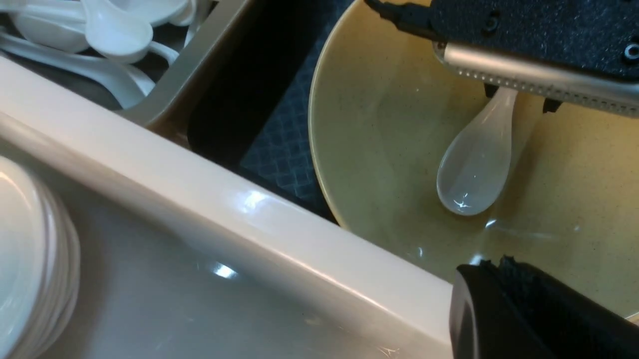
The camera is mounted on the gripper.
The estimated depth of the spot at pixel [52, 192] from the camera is 26.1 cm.
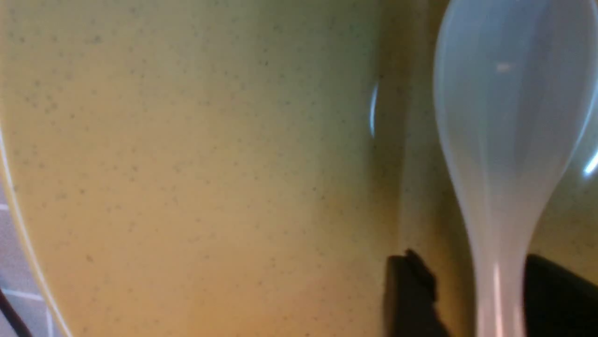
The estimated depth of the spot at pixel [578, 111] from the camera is 12.1 cm.
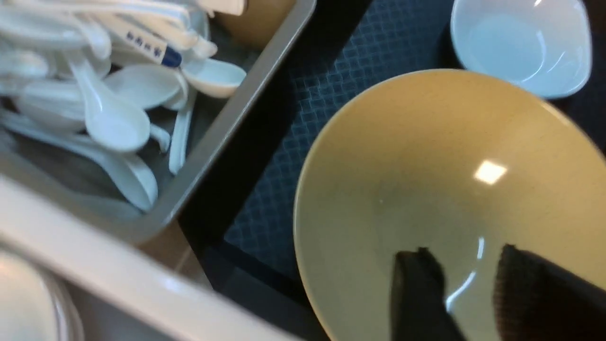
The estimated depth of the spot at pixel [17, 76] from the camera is 32.1 cm.
